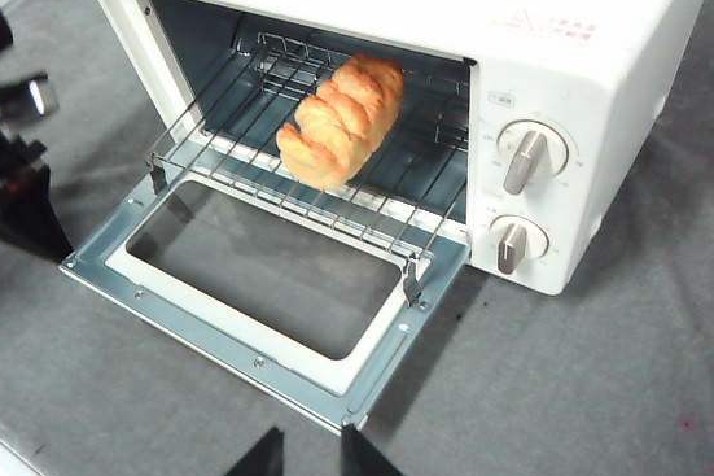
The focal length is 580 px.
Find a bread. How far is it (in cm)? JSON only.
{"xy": [344, 122], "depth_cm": 39.4}
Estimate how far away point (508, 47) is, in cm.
27.3
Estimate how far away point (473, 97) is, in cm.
30.2
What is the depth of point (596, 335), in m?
0.406
